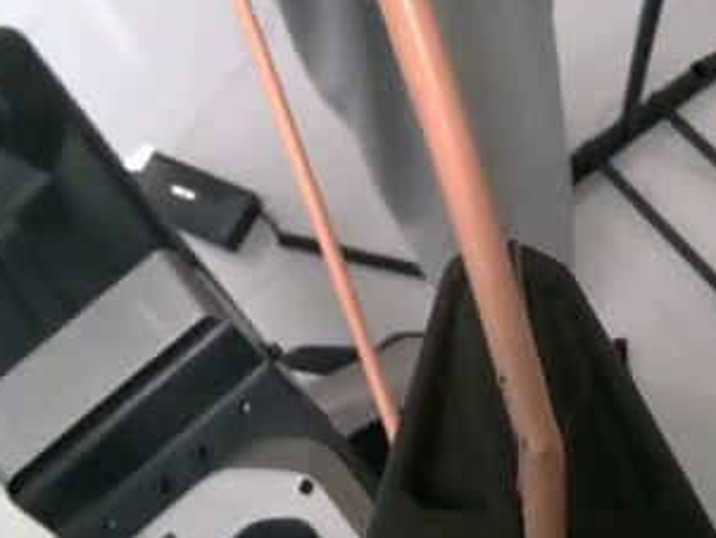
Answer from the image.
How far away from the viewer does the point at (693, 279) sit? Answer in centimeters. The point at (693, 279) is at a depth of 111.1 centimeters.
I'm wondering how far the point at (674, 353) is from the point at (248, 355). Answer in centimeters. The point at (248, 355) and the point at (674, 353) sit about 83.6 centimeters from each other.
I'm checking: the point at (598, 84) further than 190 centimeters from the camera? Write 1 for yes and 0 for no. 0
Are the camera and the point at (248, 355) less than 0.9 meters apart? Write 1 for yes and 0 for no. 1
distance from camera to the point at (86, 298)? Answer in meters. The z-distance from the camera to the point at (86, 298) is 0.439 meters.
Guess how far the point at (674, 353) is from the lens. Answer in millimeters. The camera sees the point at (674, 353) at a depth of 1079 millimeters.
